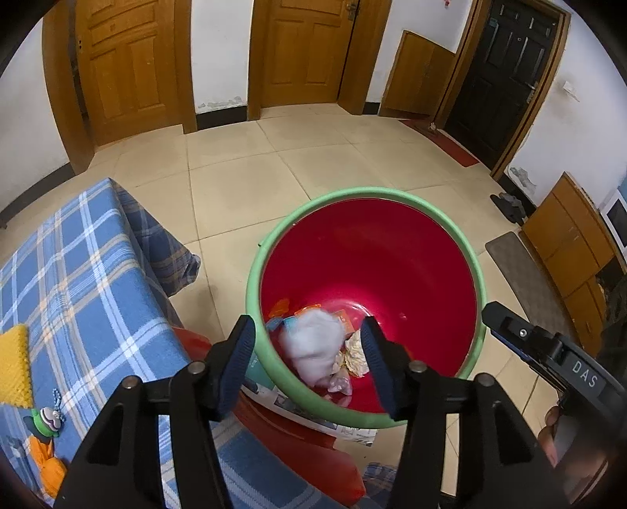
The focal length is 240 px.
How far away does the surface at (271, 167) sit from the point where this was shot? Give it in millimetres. 1147 mm
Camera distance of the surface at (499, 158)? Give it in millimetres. 1597 mm
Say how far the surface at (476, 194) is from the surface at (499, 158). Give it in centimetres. 80.3 cm
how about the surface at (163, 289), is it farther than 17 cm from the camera yes
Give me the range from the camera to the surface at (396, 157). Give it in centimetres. 141.0 cm
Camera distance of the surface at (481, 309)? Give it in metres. 0.197 m
